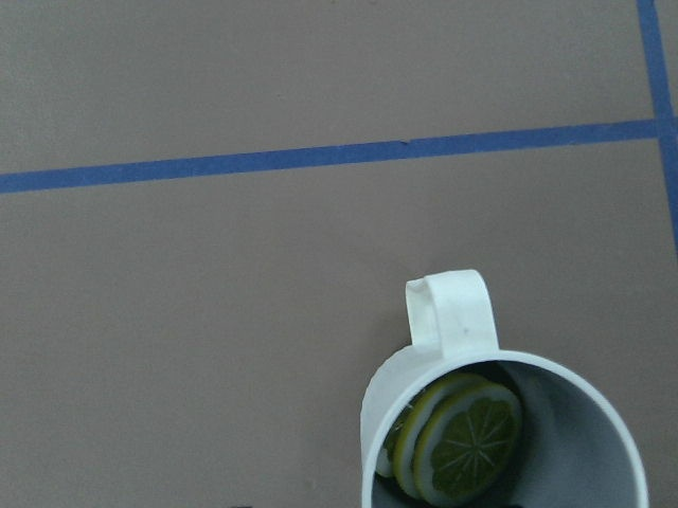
How far do you reckon point (x=368, y=19) is from point (x=189, y=184)?
A) 5 in
B) 2 in
=> A
Distance of point (x=75, y=461) from the lens?
A) 5 in
B) 10 in
C) 14 in
D) 7 in
=> B
What distance separates point (x=368, y=19) from the camera?
A) 10 in
B) 6 in
=> A
Estimate depth: point (x=189, y=184).
A) 5 in
B) 10 in
=> B
Estimate how far from the lens point (x=304, y=404) is.
A) 10 in
B) 21 in
=> A
What is the distance between the camera and point (x=127, y=414)?
A) 25 in
B) 15 in
C) 10 in
=> C
